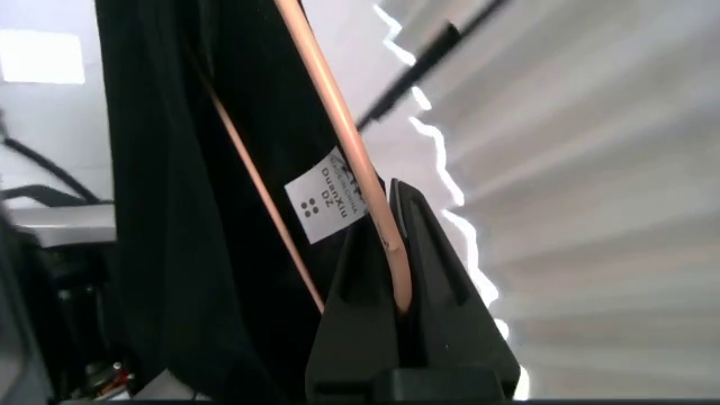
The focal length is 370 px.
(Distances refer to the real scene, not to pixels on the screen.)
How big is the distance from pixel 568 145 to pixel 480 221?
42.9cm

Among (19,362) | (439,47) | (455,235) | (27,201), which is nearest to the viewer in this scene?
(19,362)

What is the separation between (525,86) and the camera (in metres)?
1.16

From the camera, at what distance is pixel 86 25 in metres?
1.07

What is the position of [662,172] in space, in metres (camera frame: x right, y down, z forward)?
(0.744, -0.074, 0.880)

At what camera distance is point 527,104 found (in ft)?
3.81

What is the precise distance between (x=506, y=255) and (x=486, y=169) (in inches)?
12.73

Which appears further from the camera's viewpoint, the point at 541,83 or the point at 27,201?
the point at 541,83

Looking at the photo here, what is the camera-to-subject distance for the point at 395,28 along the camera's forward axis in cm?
157.5

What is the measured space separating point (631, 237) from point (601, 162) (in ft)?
0.71

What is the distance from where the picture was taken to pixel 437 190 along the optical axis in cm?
145.0

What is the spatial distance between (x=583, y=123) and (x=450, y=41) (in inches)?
24.79

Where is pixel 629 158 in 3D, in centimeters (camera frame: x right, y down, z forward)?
(70.4, -11.6, 93.4)

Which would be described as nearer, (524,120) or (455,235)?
(524,120)

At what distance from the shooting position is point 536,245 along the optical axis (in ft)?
3.97

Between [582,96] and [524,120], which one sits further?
[524,120]

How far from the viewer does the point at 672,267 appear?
2.938ft

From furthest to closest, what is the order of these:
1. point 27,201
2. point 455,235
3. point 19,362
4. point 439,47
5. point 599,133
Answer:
point 455,235, point 599,133, point 27,201, point 439,47, point 19,362

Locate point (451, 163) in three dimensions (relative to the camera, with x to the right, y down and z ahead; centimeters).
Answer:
(37.6, -15.7, 146.1)

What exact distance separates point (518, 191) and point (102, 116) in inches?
51.02

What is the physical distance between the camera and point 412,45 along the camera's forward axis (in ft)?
5.03

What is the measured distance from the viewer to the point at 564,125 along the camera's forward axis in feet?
3.50

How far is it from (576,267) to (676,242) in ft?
0.91
